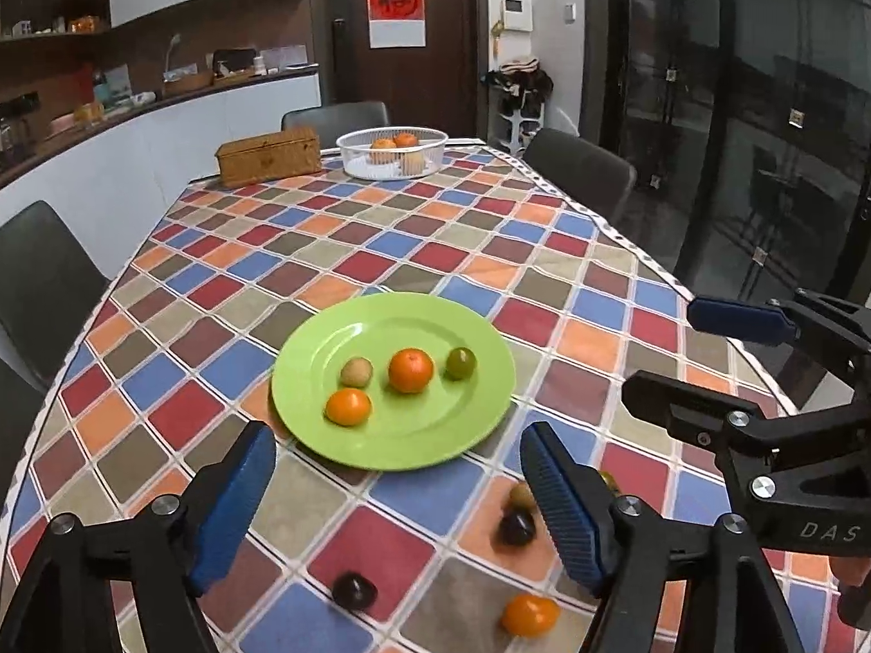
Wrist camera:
Width-wise, the orange at pixel column 410, row 369 comes in at 38 mm.
The plate is roughly 218 mm across.
As the crow flies, the orange at pixel column 410, row 369 to the plate at pixel column 407, row 430 is 52 mm.
Looking through the camera, the plate is about 318 mm away.
